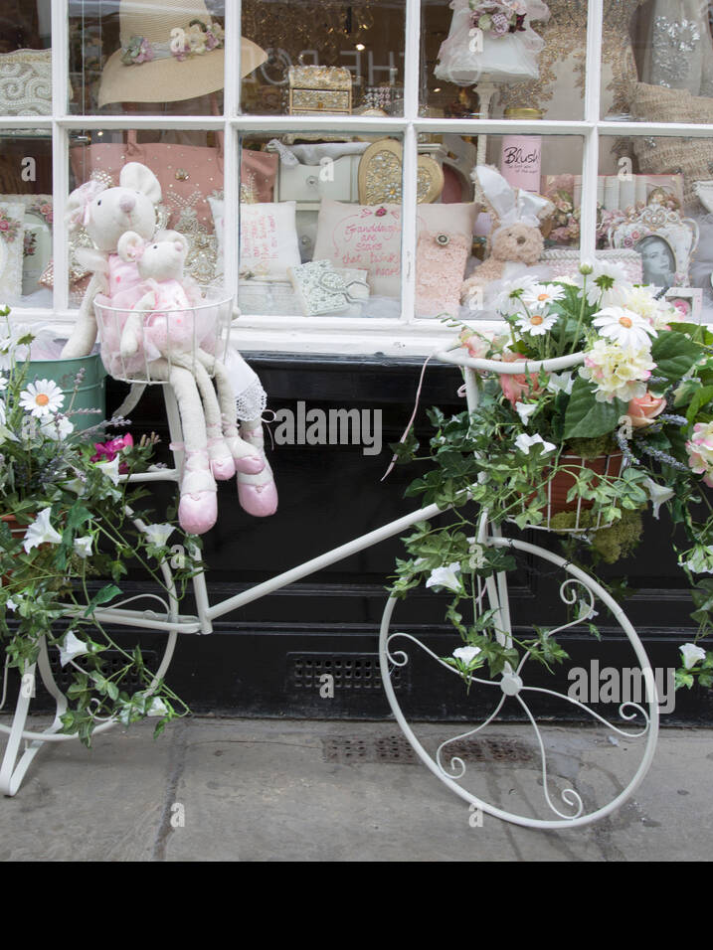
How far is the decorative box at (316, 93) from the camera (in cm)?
343.4
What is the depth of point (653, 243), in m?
3.510
